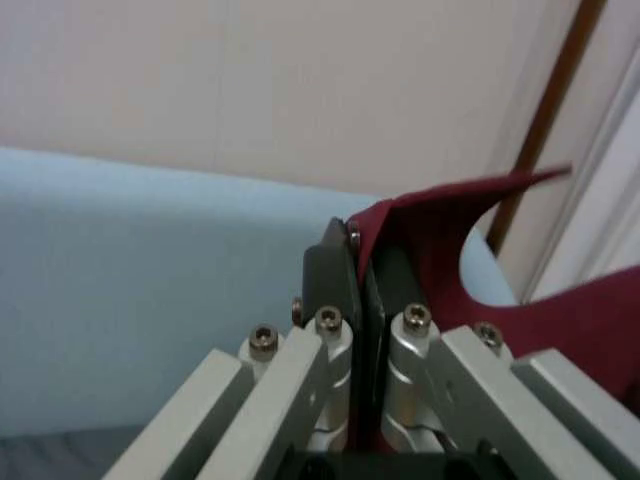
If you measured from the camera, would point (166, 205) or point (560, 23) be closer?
point (166, 205)

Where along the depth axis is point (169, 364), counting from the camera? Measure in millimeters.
roughly 653 mm

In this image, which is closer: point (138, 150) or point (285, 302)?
point (138, 150)

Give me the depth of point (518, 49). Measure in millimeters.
roughly 728 mm

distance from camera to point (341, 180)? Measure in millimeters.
roughly 734 mm

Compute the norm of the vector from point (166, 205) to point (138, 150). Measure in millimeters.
roughly 103 mm

